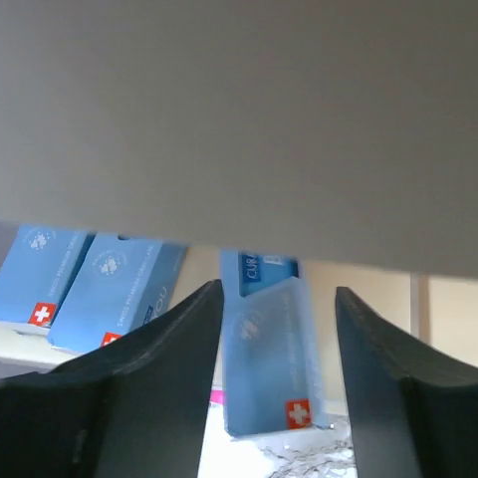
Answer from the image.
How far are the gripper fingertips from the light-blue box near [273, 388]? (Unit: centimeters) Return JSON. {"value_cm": 4.0}
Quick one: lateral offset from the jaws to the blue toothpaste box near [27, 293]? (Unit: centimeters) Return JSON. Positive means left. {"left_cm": 11.8}
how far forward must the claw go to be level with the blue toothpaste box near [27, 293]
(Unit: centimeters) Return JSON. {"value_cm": 1.7}
